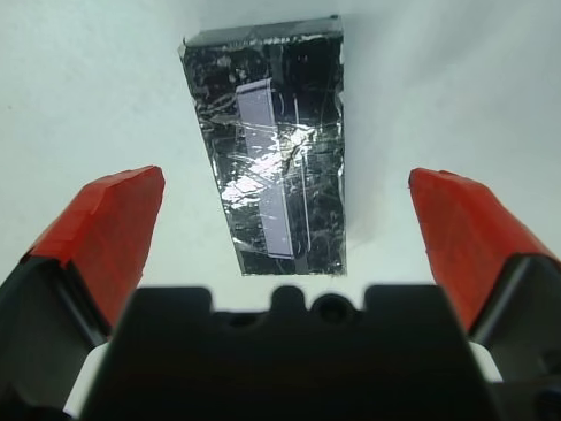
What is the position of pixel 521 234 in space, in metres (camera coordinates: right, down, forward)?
(0.055, 0.005, 0.078)

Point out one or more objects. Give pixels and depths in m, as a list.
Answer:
- lid [274,174]: 0.155 m

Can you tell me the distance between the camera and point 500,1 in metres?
0.129

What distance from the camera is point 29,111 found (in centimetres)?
17.8

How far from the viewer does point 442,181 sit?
0.103m

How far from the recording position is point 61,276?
0.075m

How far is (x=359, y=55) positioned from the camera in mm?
146

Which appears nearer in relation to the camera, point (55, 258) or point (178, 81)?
point (55, 258)

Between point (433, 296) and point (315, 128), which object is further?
point (315, 128)

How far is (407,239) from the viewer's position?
206 mm

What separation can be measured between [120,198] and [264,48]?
2.80 inches

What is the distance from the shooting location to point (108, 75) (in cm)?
16.2

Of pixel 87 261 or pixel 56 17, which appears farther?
pixel 56 17

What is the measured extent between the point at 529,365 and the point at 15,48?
223mm

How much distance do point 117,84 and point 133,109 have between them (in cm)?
1.3

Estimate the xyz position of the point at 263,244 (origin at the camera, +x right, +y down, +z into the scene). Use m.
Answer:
(-0.009, 0.018, 0.181)

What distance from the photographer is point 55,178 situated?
0.204 m

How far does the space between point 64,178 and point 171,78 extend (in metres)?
0.096
